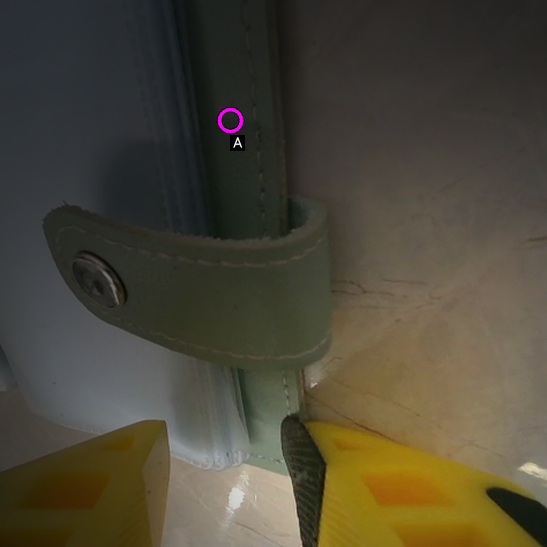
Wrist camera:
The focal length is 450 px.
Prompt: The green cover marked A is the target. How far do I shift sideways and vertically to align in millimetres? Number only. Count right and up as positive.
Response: [-1, 64]

